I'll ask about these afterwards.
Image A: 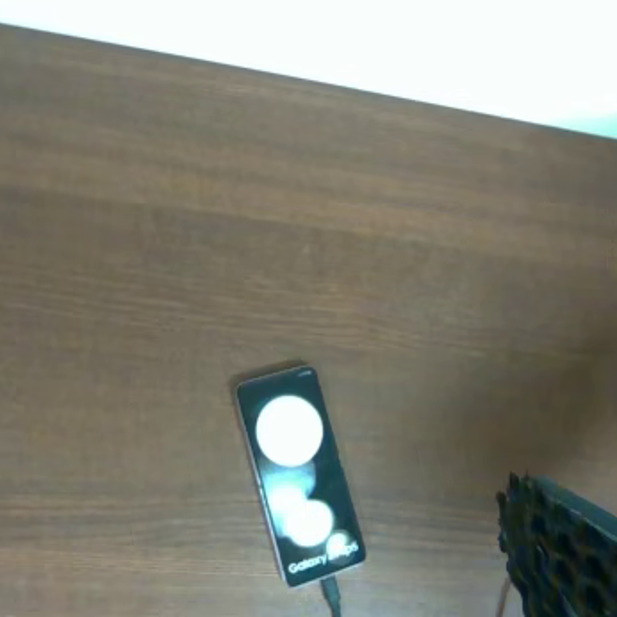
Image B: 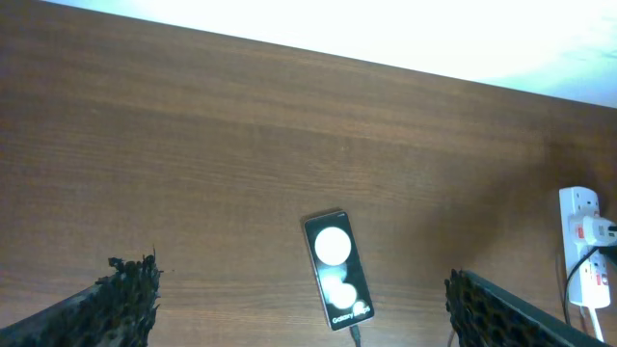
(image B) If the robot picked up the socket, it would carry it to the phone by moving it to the left in the frame.
